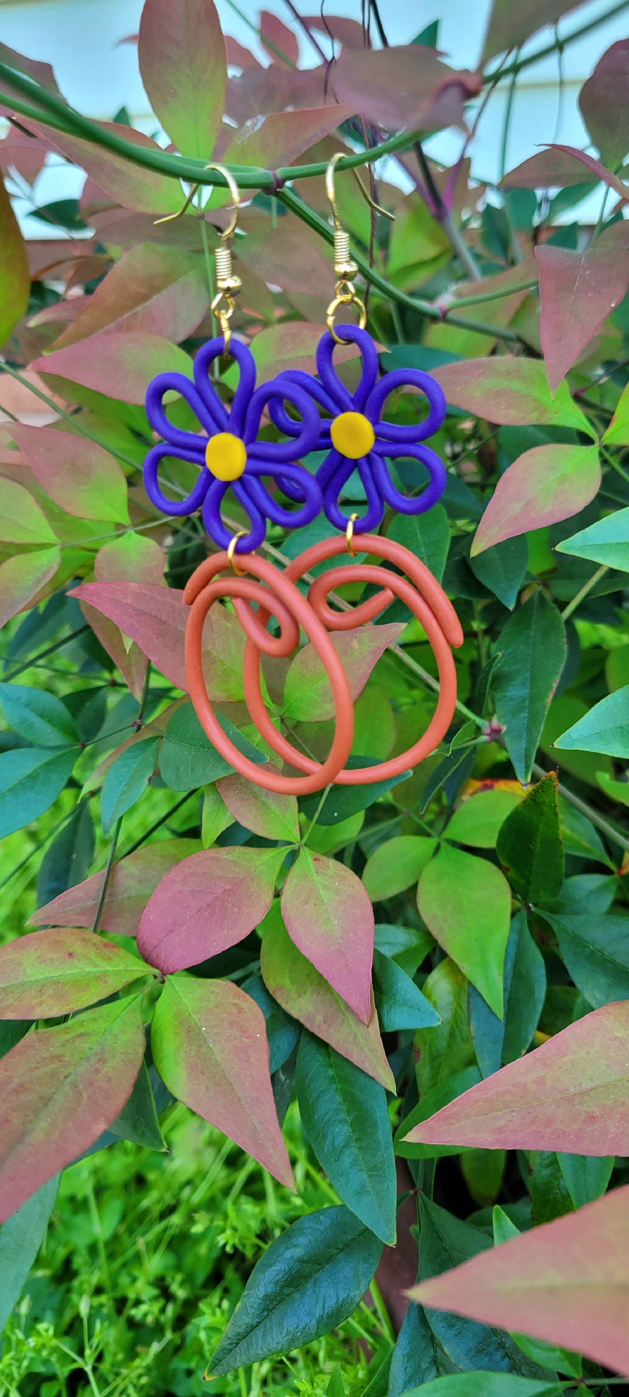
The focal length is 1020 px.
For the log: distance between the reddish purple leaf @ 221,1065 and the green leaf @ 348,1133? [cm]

3

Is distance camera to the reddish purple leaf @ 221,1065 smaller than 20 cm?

Yes

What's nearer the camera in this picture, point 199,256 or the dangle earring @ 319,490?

dangle earring @ 319,490

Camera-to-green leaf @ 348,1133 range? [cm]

16

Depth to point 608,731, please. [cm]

15

